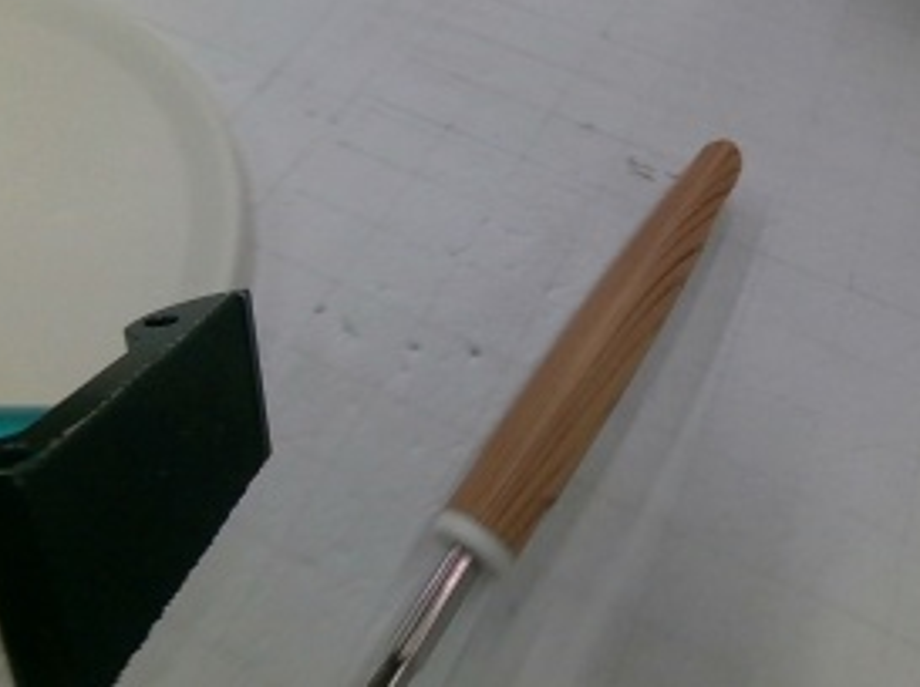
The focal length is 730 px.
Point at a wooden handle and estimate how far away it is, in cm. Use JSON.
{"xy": [537, 446], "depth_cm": 14.2}
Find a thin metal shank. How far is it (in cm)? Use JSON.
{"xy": [443, 594], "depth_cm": 14.5}
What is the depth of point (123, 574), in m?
0.07
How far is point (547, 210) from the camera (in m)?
0.20
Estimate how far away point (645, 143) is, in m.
0.21
